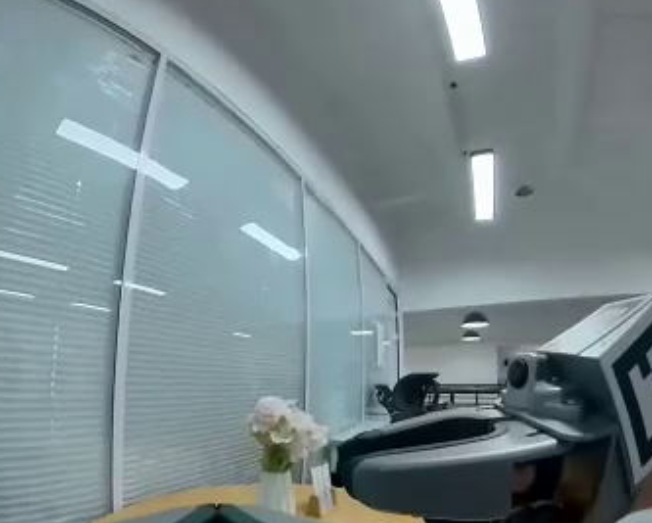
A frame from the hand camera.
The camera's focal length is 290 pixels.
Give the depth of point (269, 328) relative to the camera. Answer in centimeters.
133.7

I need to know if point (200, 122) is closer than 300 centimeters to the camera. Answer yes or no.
yes

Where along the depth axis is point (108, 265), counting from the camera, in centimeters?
67.0

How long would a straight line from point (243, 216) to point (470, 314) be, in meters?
4.519

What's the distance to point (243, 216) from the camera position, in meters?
1.352

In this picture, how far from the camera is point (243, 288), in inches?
47.9

